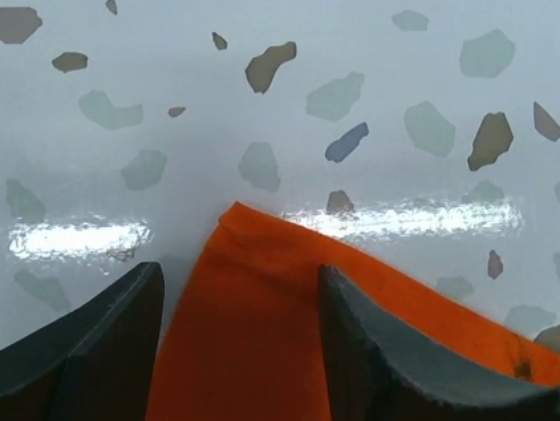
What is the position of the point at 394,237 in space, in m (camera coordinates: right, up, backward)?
(0.035, -0.008, -0.161)

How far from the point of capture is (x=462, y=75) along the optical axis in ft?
0.536

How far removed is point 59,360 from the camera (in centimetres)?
8.0

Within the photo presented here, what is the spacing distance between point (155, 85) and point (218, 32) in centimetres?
2.5

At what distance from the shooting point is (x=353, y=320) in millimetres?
100

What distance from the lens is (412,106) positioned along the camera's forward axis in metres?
0.162

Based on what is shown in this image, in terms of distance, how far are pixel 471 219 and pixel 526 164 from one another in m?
0.025

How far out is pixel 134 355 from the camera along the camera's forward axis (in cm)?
11.3

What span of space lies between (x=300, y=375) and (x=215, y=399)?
0.026m

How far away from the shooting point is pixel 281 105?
158 mm

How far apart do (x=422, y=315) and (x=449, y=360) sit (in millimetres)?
78

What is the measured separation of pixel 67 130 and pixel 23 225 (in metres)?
0.031

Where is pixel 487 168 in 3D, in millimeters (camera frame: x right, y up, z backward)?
(65, 13, -163)

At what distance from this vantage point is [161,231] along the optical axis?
15.5 centimetres

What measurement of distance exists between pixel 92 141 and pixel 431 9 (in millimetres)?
114

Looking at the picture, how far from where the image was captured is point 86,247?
0.501 feet

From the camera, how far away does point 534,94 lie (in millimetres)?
165

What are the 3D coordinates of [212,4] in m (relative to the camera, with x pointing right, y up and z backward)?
(-0.021, 0.064, -0.157)
